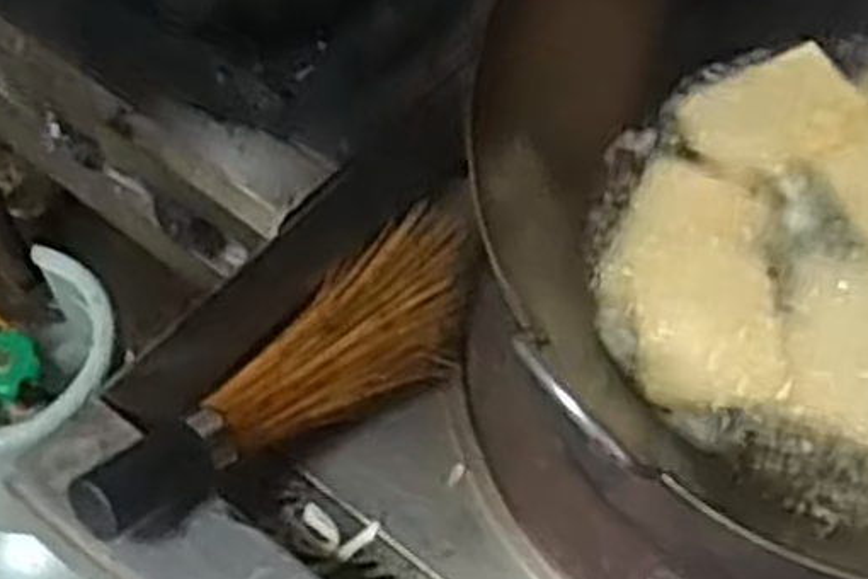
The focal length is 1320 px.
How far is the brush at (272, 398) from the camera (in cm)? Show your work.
Edge pixels: (86, 531), (469, 244)
Real size across the line of sight ≈ 29.4 cm
Apparent size = √((469 − 86)² + (531 − 244)²) = 479 px
Distance from the camera = focal length × real size ÷ apparent size = 1320 × 29.4 ÷ 479 = 81.0 cm
